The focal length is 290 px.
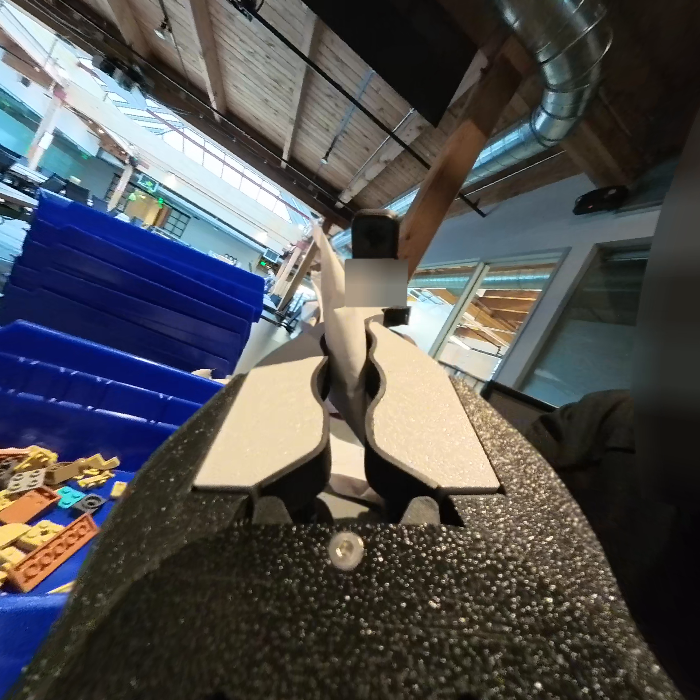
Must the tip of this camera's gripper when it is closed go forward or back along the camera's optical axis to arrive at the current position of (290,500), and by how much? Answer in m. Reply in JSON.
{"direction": "back", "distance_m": 0.073}

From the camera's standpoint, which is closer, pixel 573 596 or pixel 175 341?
pixel 573 596

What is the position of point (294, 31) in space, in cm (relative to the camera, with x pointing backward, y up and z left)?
(-300.3, 325.3, 56.5)

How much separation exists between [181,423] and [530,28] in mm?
2123

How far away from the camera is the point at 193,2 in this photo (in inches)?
119.25

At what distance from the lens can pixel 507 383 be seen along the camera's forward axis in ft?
7.318

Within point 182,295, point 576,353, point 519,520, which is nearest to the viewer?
point 519,520

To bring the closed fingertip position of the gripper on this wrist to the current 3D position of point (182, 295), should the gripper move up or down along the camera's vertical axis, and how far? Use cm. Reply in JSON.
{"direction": "up", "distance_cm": 7.0}

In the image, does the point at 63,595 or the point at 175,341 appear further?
the point at 175,341

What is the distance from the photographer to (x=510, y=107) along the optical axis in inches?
93.31

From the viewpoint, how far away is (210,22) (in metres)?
3.464

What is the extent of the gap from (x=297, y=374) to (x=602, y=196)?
2.936m

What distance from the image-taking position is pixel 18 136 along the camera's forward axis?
480.4 centimetres

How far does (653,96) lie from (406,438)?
3183 millimetres

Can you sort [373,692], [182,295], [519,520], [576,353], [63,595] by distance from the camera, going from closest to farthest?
[373,692] < [519,520] < [63,595] < [182,295] < [576,353]

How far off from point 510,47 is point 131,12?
535.7cm

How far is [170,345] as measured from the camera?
451mm

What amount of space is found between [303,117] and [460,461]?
546.5 cm

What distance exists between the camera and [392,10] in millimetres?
1602

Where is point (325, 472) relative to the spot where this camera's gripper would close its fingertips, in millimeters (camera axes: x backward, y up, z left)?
(68, -42, 5)

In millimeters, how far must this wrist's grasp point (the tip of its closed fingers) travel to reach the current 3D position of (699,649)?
380

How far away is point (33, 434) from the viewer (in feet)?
0.747

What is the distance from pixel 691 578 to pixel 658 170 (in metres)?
2.869

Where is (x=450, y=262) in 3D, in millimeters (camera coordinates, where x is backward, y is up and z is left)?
(-3750, 1120, -1287)

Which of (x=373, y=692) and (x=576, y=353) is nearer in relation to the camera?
(x=373, y=692)

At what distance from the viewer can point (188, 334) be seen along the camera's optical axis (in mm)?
455

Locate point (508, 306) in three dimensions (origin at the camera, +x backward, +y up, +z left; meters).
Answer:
(-3.757, 0.557, -2.031)
